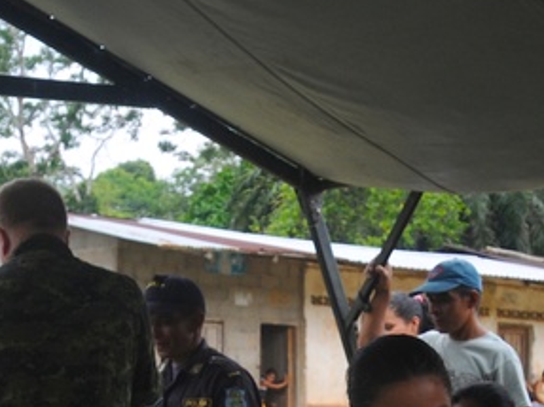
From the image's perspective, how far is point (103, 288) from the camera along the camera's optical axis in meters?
4.18

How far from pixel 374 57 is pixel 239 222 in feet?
87.9

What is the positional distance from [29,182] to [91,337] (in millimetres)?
509

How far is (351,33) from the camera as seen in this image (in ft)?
14.2

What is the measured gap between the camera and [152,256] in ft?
66.1

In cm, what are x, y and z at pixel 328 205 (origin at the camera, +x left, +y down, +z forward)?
(-113, 4, 2835)

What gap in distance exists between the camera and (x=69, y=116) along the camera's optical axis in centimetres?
3567

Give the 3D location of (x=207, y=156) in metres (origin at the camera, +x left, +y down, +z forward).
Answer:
(1.64, -1.21, 36.55)

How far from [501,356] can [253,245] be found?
1411 cm

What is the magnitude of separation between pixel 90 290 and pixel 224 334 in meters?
17.0

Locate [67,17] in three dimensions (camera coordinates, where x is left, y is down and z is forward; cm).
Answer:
(76, -69, 534)

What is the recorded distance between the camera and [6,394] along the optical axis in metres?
4.04

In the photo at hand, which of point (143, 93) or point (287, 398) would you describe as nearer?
point (143, 93)

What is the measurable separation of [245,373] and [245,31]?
1.34m

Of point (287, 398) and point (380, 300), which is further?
point (287, 398)

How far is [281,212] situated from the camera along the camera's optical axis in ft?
96.7

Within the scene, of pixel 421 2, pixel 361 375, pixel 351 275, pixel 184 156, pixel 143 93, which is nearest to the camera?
pixel 361 375

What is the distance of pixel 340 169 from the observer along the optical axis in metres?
6.34

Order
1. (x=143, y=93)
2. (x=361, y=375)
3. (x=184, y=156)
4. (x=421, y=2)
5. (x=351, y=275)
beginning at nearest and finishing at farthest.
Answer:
(x=361, y=375)
(x=421, y=2)
(x=143, y=93)
(x=351, y=275)
(x=184, y=156)

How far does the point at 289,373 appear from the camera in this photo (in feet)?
72.0

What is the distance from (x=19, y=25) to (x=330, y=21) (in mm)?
1600

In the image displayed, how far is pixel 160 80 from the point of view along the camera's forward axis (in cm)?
578

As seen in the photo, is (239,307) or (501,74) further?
(239,307)
